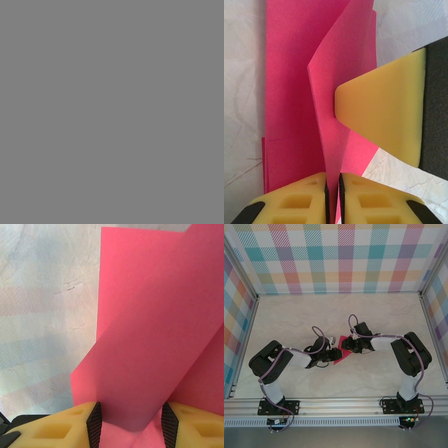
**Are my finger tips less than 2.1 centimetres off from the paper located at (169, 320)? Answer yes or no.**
no

